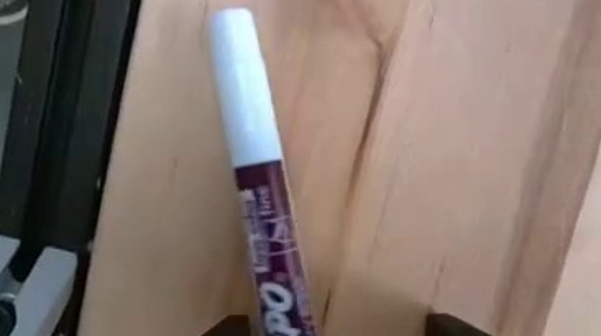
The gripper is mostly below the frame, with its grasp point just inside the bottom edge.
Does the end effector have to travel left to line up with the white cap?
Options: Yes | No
Yes
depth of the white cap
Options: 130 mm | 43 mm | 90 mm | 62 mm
90 mm
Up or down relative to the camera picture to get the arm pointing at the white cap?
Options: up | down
up
